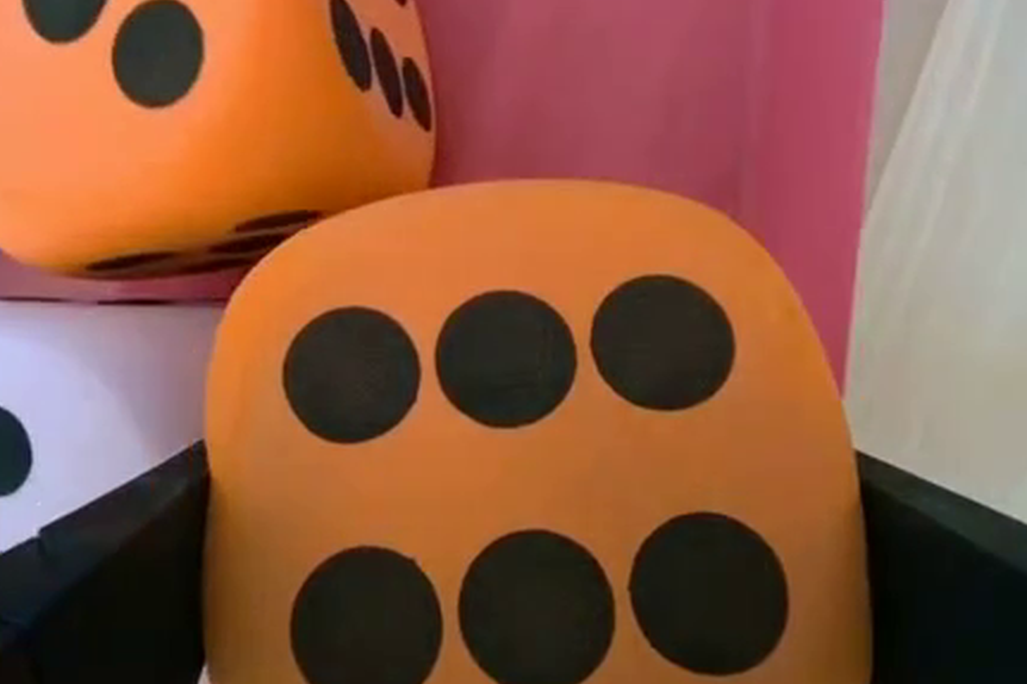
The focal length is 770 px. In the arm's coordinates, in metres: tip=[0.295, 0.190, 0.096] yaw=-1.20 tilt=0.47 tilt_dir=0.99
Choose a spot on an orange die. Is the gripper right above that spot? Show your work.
Orange die: at (530, 511)
Where the gripper would land: (499, 474)
Offset right in the picture ≈ 0.007 m
Offset up in the picture ≈ -0.001 m
Picture right, in the arm's axes = (cos(yaw), sin(yaw)) = (cos(-1.20), sin(-1.20)) = (0.362, -0.932)
Picture up, in the arm's axes = (-sin(yaw), cos(yaw)) = (0.932, 0.362)
Move = offset right × picture right + offset up × picture up = 0.007 × (0.362, -0.932) + (-0.001) × (0.932, 0.362) = (0.002, -0.007) m
Goal = tip + move = (0.295, 0.190) + (0.002, -0.007) = (0.297, 0.183) m
Distance to move = √(0.002² + (-0.007)²) = 0.007 m
Lined up (within 0.02 m)? 0.007 < 0.02, so yes
